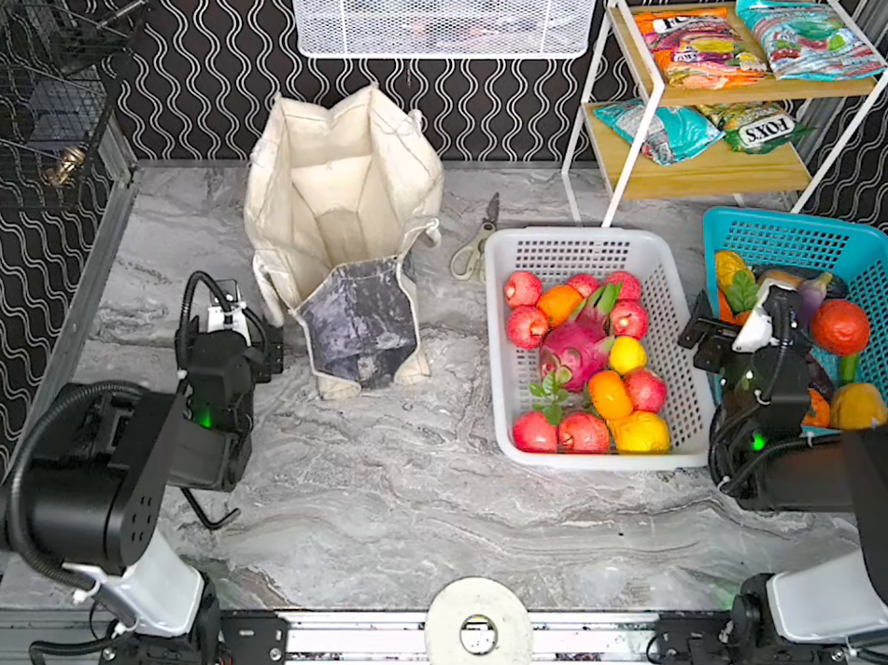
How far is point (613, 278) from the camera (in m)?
1.017
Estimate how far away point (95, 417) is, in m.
0.549
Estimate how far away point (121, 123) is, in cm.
120.3
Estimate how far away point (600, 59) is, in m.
1.028
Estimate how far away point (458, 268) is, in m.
1.081
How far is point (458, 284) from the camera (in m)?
1.075
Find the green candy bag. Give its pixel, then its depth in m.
(753, 129), 1.019 m
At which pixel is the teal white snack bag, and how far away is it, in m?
(675, 132), 1.010 m
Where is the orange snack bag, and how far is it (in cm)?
(695, 49), 84.1 cm
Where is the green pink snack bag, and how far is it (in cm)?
(802, 41), 86.2 cm
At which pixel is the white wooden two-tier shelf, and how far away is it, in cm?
(734, 94), 83.8 cm
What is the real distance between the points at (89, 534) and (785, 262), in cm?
99.4
